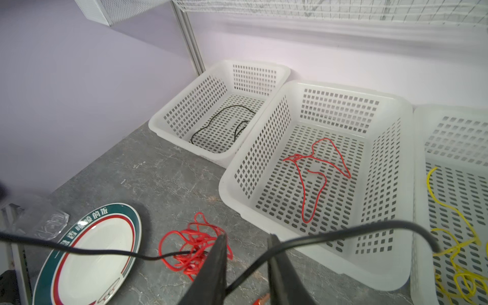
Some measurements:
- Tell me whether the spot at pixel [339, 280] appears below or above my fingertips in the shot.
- Below
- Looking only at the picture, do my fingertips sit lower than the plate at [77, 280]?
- No
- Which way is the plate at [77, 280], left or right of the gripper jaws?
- Left
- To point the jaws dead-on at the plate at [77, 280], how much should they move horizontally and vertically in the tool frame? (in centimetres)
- Left 32.6 cm, down 27.9 cm
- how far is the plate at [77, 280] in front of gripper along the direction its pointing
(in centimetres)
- 12.9 cm
